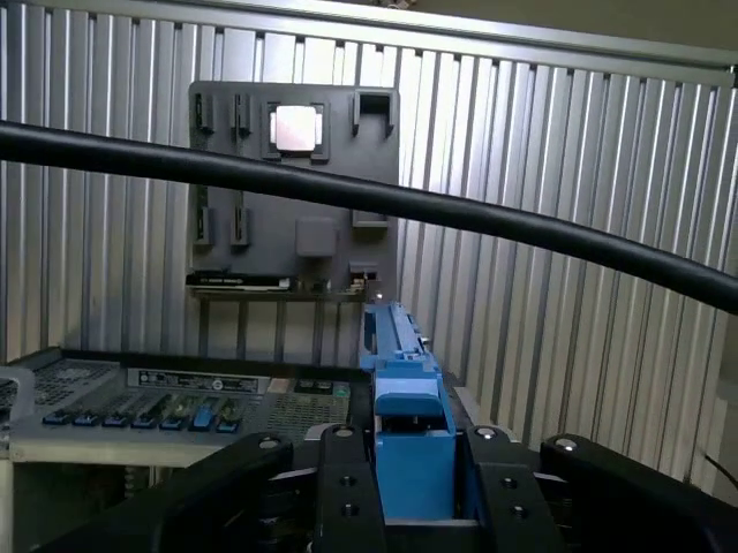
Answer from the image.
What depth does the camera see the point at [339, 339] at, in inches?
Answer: 18.9 inches
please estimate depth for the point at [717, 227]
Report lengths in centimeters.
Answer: 49.7 centimeters
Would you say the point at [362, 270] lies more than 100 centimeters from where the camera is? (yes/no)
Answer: no
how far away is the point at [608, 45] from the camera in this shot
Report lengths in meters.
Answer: 0.471 meters
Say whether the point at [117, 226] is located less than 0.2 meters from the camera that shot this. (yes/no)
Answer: no
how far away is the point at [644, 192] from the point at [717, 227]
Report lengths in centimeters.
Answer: 9.5 centimeters
